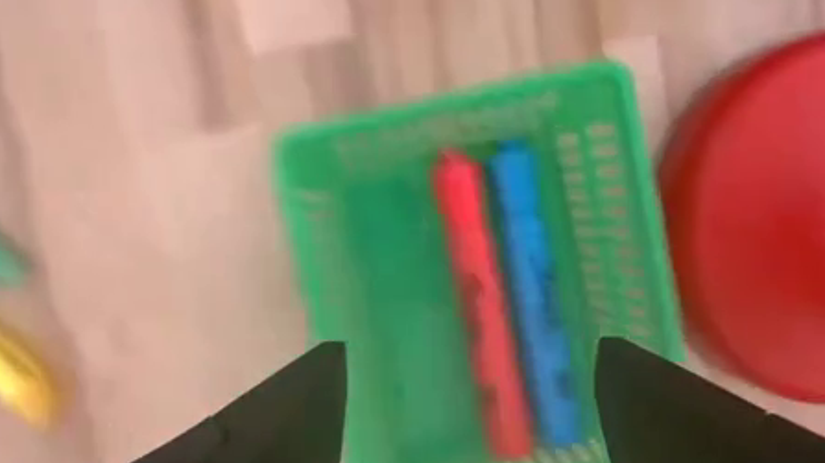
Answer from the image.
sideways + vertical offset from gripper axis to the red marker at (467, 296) 0.008 meters right and 0.037 meters down
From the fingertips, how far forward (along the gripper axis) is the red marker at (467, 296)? about 0.116 meters
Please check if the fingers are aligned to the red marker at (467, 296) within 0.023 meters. no
